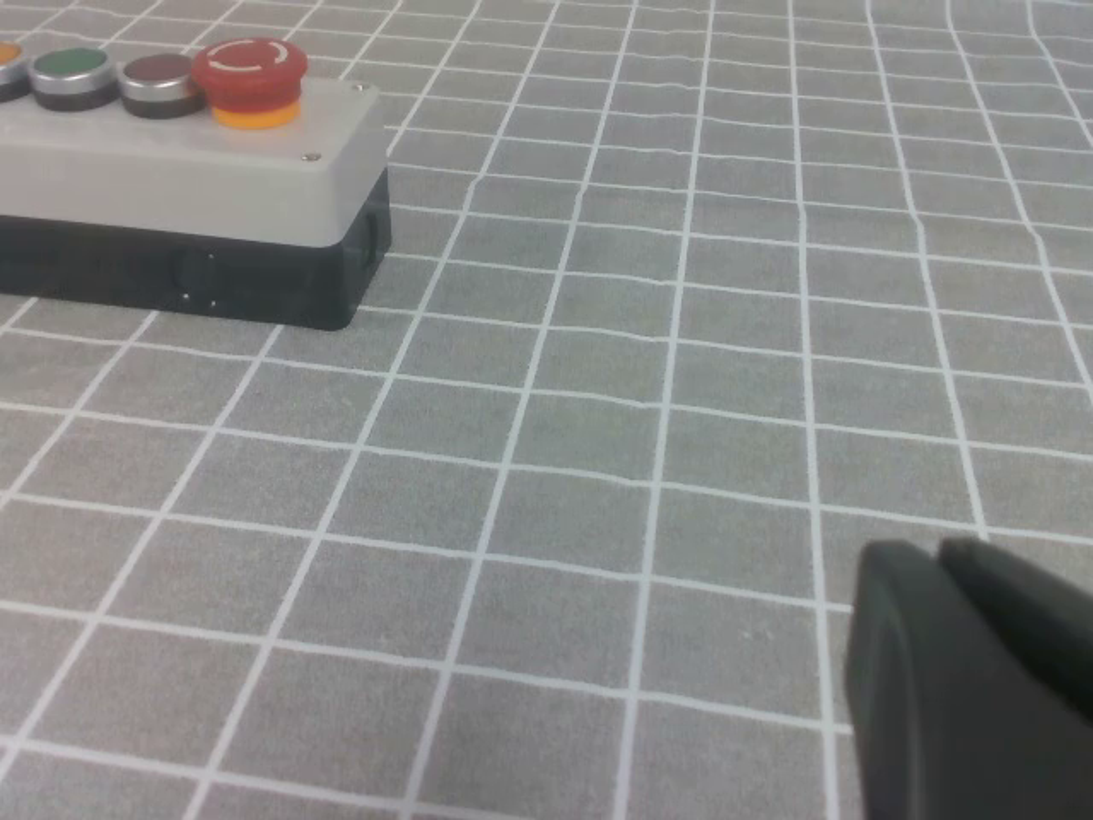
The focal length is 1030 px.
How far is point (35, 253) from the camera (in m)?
0.384
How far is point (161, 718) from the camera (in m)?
0.257
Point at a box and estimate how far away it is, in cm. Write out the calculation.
Position in the image: (190, 190)
Edges: (195, 58), (195, 313)
Apparent size = 313 - 58 = 255 px
True size ~ 9.1 cm
Depth = focal length * true size / apparent size = 1030 * 9.1 / 255 = 36.8 cm
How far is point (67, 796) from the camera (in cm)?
24.1
